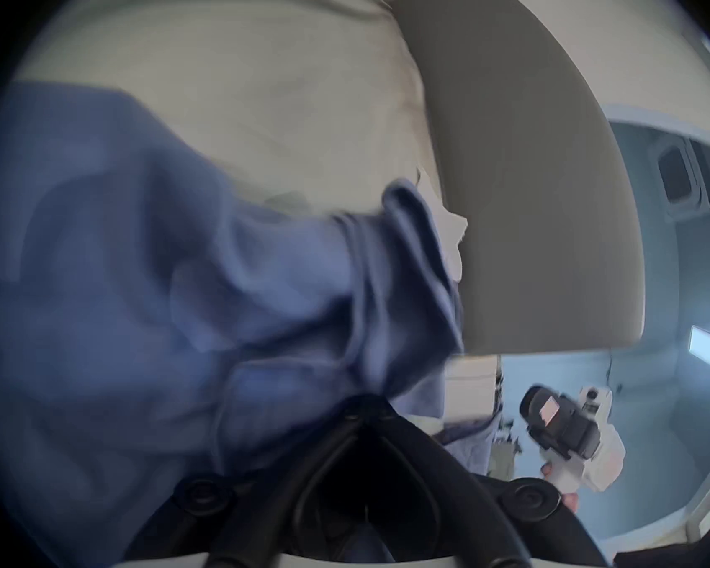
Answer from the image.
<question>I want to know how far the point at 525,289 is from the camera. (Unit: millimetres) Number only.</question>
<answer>417</answer>
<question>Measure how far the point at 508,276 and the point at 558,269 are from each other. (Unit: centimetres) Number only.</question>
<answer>11.5</answer>
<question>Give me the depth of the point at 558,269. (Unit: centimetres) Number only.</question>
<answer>37.1</answer>
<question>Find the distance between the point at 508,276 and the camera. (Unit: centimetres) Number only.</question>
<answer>43.9</answer>
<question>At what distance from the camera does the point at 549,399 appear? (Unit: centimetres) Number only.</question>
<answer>14.4</answer>
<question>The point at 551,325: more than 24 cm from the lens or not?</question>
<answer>yes</answer>
